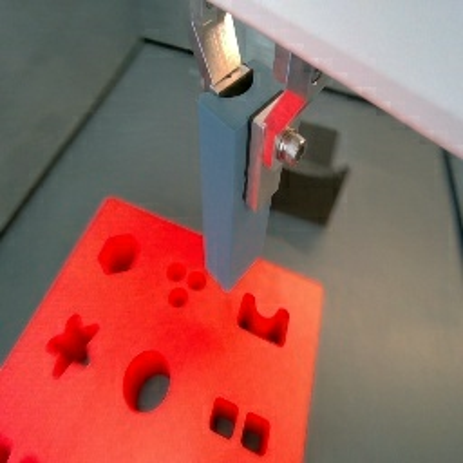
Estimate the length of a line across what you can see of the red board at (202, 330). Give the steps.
Real size ≈ 24.3 cm
Endpoints: (26, 330), (319, 330)
Size in pixels = 319 - 26 = 293 px
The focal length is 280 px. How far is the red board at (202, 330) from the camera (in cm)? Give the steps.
Depth = focal length · real size / size in pixels = 280 · 24.3 / 293 = 23.2 cm
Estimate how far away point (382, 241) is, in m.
0.350
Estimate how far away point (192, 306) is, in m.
0.246
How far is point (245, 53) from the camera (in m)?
0.504
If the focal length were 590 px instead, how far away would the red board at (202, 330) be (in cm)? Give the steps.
Depth = focal length · real size / size in pixels = 590 · 24.3 / 293 = 48.9 cm
